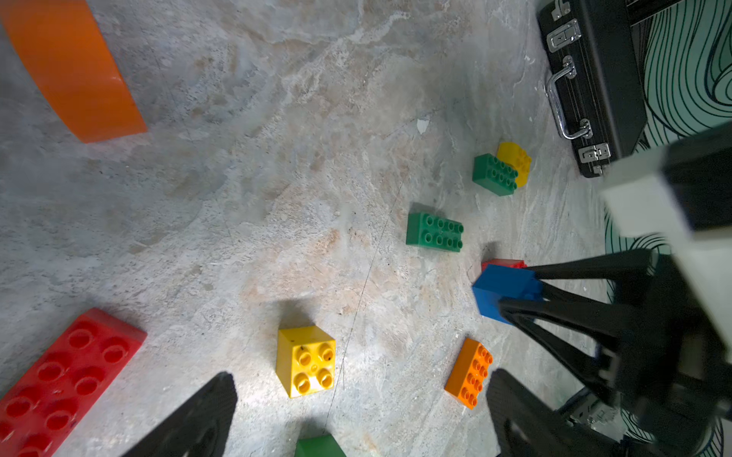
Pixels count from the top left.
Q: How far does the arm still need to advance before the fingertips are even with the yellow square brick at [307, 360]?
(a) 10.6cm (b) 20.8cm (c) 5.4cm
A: c
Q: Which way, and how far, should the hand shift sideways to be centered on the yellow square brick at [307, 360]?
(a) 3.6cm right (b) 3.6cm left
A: b
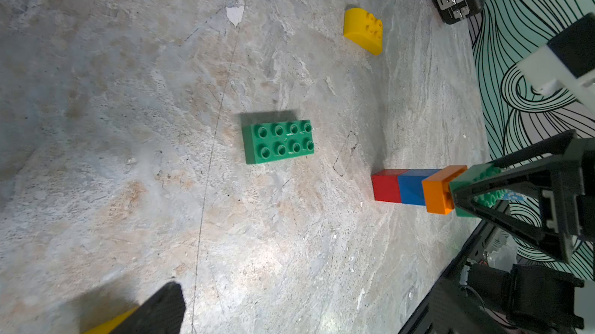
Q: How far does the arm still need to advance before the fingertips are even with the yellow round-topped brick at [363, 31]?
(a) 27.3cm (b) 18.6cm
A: a
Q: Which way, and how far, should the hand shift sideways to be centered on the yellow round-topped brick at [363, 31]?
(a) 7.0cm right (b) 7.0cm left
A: a
